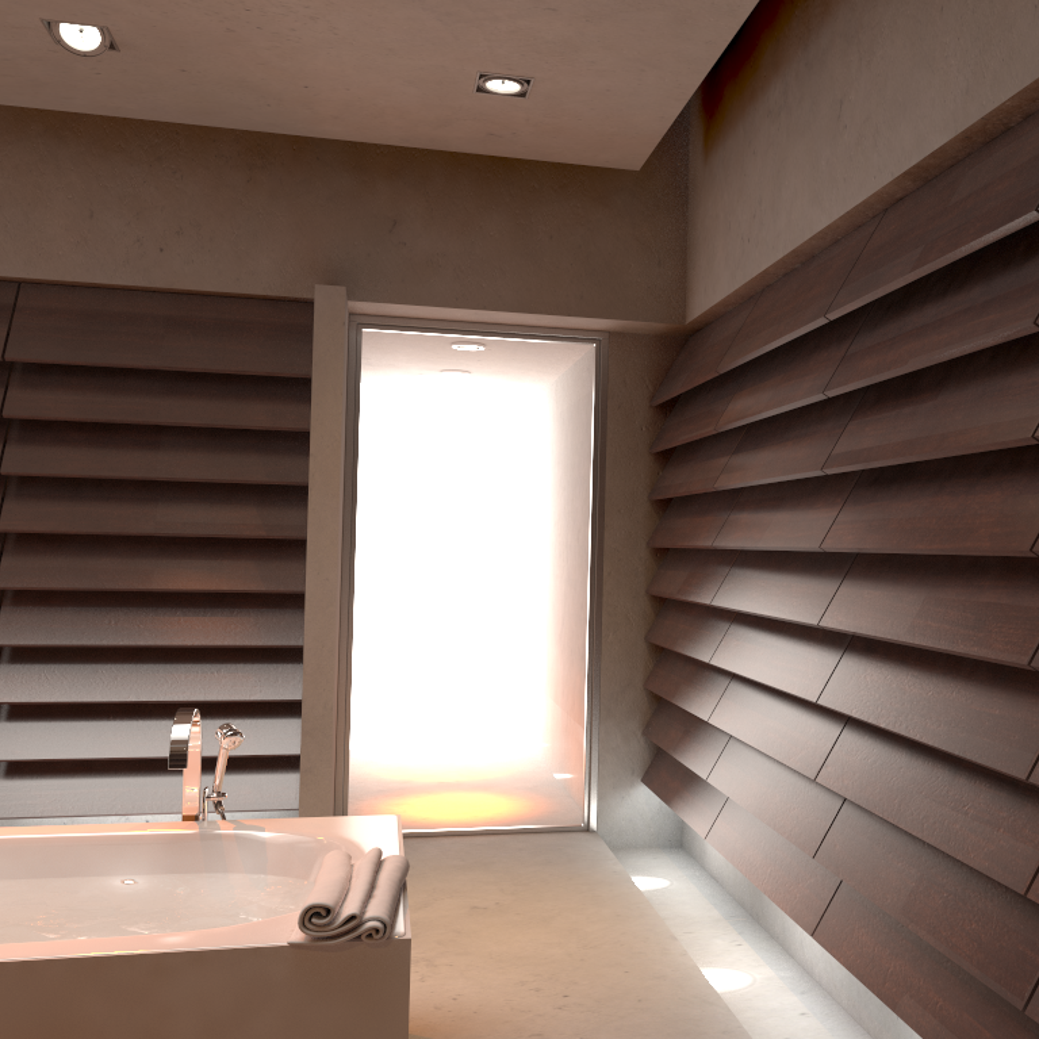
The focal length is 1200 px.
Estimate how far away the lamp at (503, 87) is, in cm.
356.8
